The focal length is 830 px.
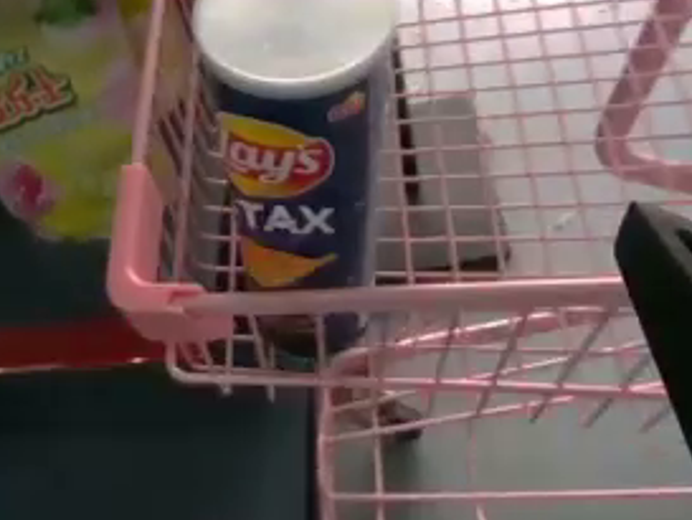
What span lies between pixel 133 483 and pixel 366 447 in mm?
283

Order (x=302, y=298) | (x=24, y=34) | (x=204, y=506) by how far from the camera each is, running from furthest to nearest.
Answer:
(x=204, y=506) > (x=24, y=34) > (x=302, y=298)

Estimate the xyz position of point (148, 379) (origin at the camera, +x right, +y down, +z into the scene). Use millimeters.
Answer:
(-240, 144, 974)

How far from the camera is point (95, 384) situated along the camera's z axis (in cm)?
97.7

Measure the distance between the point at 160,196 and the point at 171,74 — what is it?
8.4 centimetres

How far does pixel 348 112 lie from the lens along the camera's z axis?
0.279 meters

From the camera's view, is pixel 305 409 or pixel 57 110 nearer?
pixel 57 110

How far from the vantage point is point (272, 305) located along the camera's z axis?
315mm

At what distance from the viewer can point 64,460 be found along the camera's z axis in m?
0.934

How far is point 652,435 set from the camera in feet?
3.378

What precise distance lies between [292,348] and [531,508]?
0.681 metres

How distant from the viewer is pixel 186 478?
35.53 inches

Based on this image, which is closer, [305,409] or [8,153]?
[8,153]

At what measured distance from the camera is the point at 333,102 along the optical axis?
270 mm

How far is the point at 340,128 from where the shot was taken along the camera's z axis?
0.929ft

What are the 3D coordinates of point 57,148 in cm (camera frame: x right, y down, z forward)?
(-19.9, -7.7, 54.8)

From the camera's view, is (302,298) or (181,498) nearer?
(302,298)

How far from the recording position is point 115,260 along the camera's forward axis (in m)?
0.332

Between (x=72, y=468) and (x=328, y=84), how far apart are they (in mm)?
792

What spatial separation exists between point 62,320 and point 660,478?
2.395ft

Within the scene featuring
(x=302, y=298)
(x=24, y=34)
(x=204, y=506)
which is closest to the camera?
(x=302, y=298)

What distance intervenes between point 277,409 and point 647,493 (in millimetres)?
416

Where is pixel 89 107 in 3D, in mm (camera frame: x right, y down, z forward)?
(-170, -100, 528)
